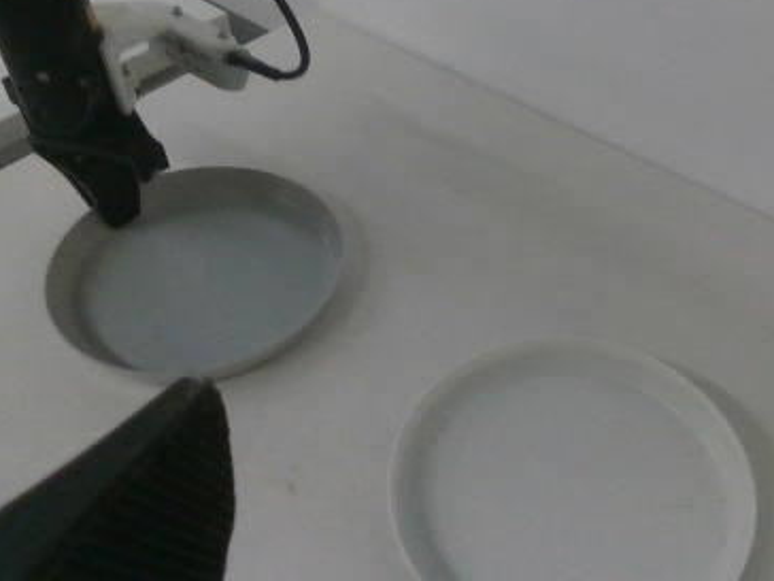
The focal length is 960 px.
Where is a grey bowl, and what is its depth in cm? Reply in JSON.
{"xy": [198, 267], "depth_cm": 64.4}
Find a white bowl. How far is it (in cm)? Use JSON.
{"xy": [573, 462], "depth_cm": 52.9}
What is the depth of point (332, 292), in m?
0.612
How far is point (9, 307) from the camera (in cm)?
62.1
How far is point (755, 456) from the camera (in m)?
0.532
